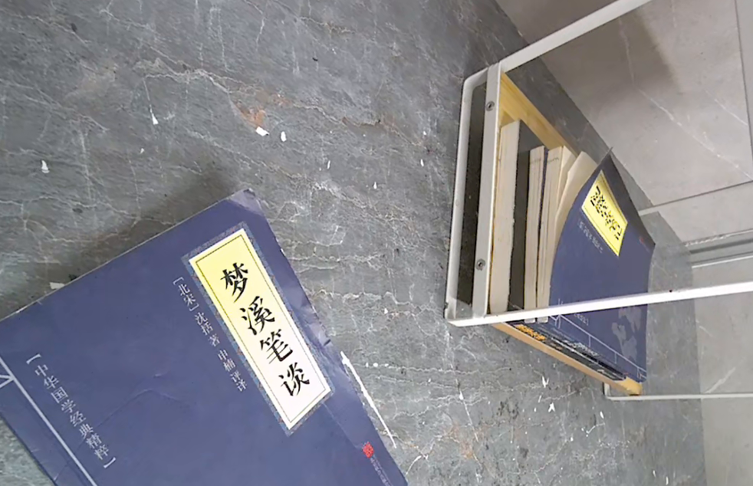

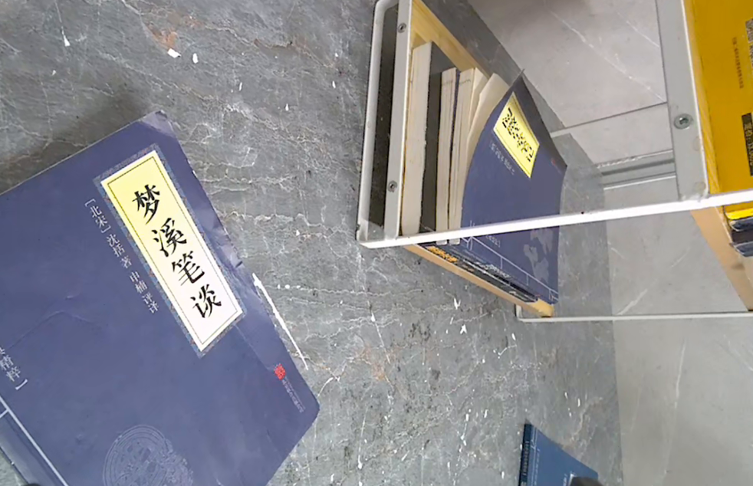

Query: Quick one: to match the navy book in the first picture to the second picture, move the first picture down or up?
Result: up
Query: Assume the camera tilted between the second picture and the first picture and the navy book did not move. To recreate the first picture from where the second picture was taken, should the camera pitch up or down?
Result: up
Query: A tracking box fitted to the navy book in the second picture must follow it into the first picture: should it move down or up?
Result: down
